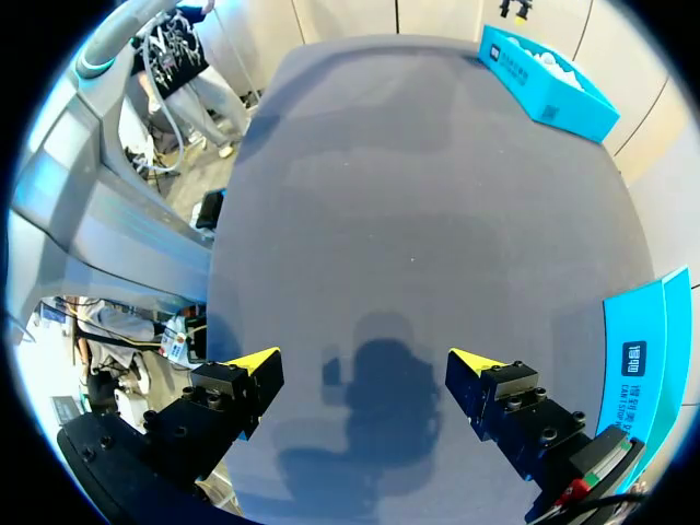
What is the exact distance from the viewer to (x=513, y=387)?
62 millimetres

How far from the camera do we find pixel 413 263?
280 millimetres

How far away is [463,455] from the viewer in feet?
0.670

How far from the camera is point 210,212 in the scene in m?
0.832

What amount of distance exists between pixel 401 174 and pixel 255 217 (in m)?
0.232

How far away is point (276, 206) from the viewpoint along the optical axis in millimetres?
324

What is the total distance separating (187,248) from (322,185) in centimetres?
49.4

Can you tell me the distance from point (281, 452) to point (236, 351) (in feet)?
0.515

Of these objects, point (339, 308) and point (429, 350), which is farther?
point (339, 308)

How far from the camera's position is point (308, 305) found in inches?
10.95

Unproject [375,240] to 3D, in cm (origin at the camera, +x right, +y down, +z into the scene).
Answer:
(1.3, -3.7, 29.2)

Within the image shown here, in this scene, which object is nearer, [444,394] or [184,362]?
[444,394]

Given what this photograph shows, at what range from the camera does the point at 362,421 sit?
23.3 centimetres

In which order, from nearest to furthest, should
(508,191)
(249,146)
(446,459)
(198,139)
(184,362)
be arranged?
(446,459) → (508,191) → (249,146) → (184,362) → (198,139)

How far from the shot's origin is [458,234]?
0.283 m

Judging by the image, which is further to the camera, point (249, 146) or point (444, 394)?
point (249, 146)

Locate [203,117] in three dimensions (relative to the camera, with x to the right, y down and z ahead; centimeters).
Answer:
(-103.9, -97.6, 96.3)

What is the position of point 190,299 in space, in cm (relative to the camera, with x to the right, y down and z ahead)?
(-58.1, 10.0, 60.2)

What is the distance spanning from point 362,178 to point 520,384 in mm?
318

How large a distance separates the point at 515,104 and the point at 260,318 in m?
0.683

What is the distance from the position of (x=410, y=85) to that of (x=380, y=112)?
5.28 inches

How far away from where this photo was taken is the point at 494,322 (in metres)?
0.249

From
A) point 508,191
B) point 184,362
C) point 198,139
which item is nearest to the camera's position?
point 508,191
